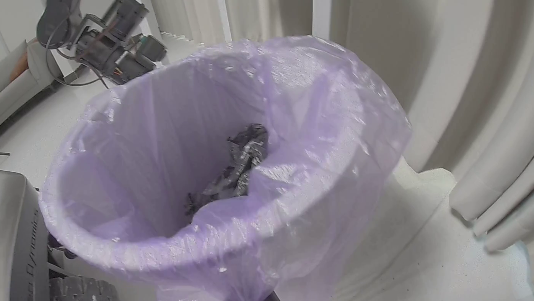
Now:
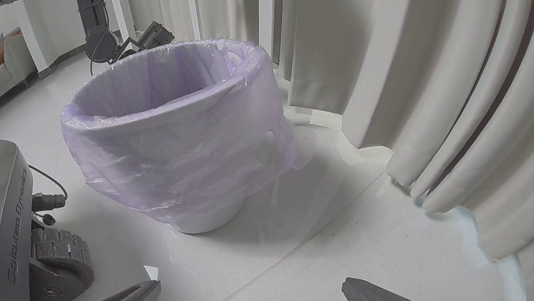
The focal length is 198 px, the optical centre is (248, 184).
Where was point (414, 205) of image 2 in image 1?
[473, 239]
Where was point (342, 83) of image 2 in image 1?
[399, 93]
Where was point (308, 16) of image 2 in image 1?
[364, 15]
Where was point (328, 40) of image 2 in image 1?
[386, 44]
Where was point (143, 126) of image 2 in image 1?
moved
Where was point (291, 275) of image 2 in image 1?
out of view
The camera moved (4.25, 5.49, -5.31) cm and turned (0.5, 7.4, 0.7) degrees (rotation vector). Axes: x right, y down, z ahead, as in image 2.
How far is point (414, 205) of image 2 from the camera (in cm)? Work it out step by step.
Same point in image 1: (473, 239)
Lens distortion: too large to triangulate
Depth ≈ 33.5 cm
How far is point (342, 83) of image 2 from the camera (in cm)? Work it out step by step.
Same point in image 1: (399, 93)
Lens distortion: too large to triangulate
Depth ≈ 42.6 cm
